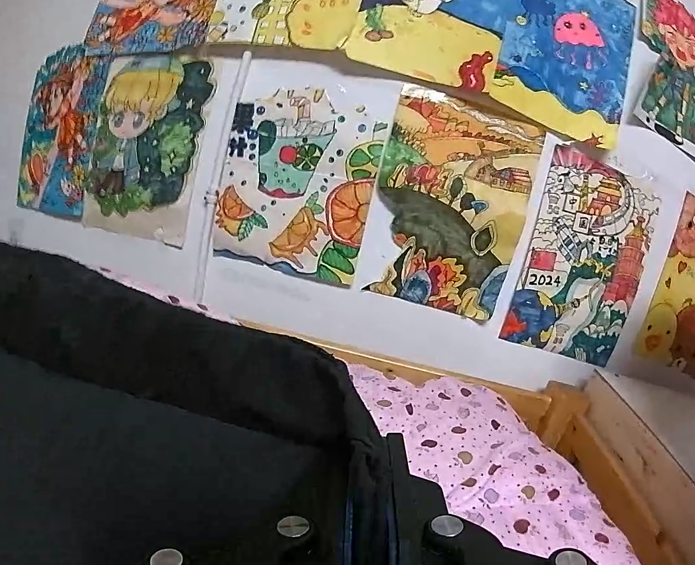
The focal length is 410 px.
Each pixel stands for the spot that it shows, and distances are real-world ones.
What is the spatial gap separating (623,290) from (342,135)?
0.585 metres

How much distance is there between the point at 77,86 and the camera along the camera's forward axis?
0.647 metres

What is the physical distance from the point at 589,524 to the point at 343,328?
508mm

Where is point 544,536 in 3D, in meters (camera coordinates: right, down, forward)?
(0.194, 0.242, 0.311)

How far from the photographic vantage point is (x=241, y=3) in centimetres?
58.0

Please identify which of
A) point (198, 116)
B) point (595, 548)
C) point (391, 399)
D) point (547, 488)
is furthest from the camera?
point (198, 116)

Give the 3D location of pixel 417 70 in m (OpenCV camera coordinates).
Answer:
(0.109, -0.351, 0.602)

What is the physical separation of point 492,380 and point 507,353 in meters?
0.060

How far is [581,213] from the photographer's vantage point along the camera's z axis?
63.6 centimetres

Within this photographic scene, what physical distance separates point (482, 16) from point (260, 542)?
75.5cm

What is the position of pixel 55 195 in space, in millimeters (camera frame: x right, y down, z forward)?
(-623, -210, 706)

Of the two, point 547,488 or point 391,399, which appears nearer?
point 547,488

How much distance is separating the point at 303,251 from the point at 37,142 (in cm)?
67.6

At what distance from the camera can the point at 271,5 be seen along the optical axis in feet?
1.903

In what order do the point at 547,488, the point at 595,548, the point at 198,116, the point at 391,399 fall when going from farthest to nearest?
1. the point at 198,116
2. the point at 391,399
3. the point at 547,488
4. the point at 595,548

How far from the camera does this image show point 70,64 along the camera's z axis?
63.6cm

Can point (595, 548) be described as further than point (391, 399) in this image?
No

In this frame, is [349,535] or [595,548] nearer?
[349,535]

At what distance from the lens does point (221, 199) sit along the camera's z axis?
68.7cm

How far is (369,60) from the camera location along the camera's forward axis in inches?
23.73

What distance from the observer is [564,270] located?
0.663m

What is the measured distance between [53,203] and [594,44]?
3.626ft

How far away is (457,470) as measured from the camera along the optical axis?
0.408 meters
